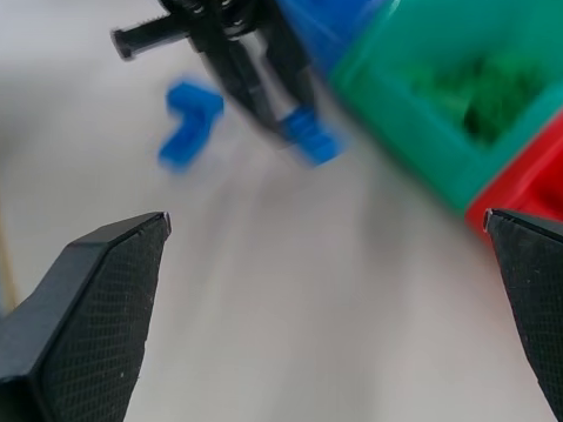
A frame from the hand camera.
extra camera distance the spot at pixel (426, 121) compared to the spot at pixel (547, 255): 0.156 m
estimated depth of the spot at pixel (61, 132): 0.291 m
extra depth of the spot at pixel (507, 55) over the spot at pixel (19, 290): 0.092 m
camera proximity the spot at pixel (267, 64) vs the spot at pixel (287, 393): the spot at pixel (287, 393)
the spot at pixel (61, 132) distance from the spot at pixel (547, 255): 0.285 m
